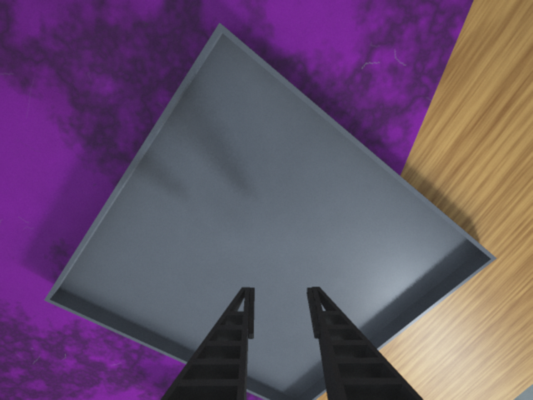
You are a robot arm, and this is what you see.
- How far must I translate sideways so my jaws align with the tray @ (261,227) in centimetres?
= left by 0.9
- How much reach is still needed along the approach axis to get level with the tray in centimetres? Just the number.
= 2.9
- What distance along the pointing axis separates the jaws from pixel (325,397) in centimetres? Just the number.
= 2.8
